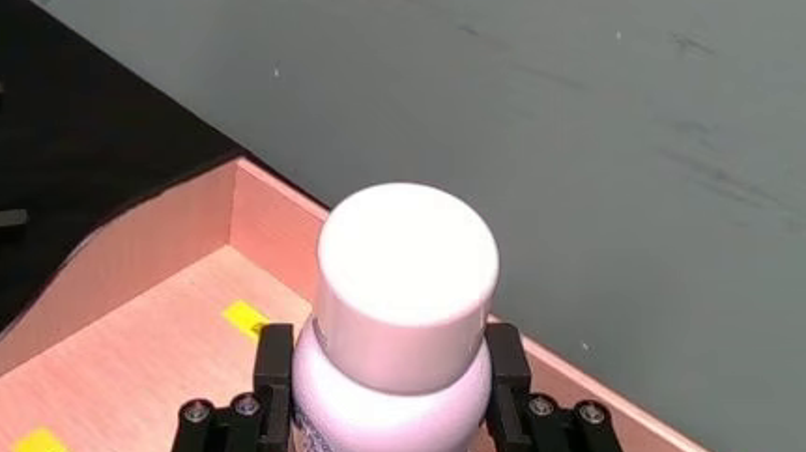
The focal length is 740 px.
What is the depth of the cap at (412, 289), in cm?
12.8
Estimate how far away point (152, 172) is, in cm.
56.7
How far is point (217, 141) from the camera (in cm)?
62.1
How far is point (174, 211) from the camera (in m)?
0.34
